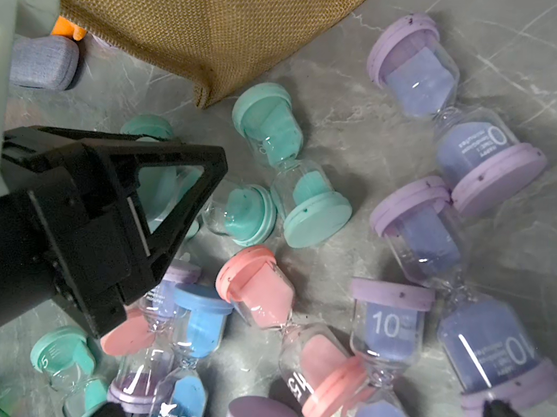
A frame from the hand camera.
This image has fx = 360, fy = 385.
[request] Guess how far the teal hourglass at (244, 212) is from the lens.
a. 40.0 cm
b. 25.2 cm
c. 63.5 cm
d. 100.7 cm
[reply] b
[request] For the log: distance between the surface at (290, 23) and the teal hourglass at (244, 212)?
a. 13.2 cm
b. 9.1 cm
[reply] a
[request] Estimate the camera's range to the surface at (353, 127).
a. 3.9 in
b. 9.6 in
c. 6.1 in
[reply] b
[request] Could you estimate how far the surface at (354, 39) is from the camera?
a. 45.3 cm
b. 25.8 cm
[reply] b
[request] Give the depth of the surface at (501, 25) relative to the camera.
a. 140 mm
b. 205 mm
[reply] b
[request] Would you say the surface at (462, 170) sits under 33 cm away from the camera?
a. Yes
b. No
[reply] a
